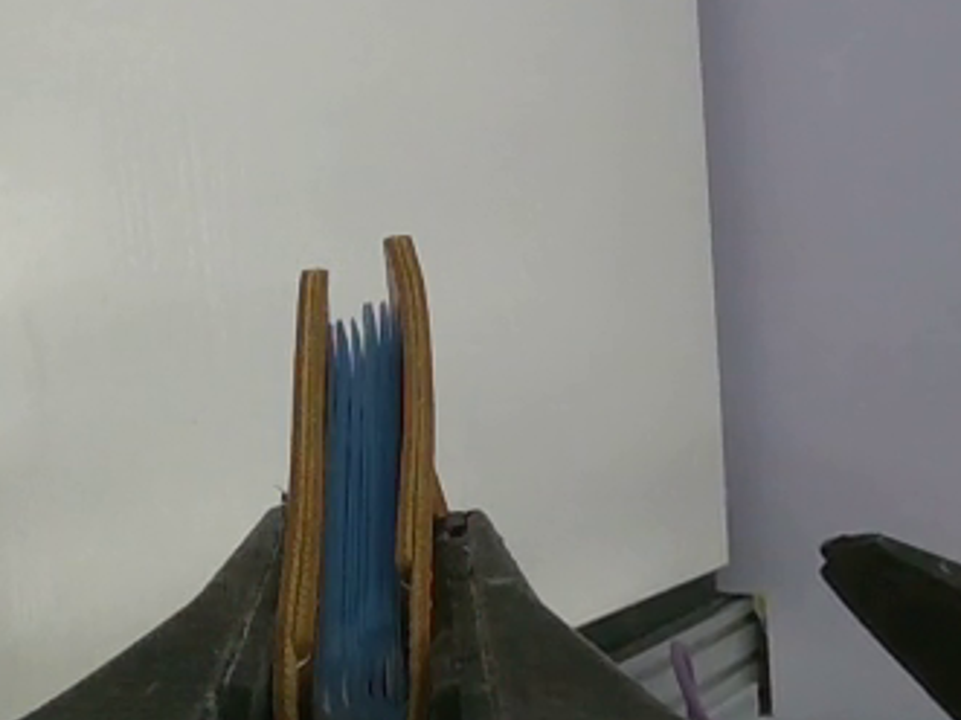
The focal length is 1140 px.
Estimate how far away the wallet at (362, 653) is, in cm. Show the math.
True span: about 1.3 cm
Edges: (274, 653), (428, 653)
Apparent span = 428 - 274 = 154 px
Depth = focal length * true span / apparent span = 1140 * 1.3 / 154 = 9.6 cm
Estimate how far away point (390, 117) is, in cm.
55.3
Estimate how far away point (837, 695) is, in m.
0.818
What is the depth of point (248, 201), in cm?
48.1
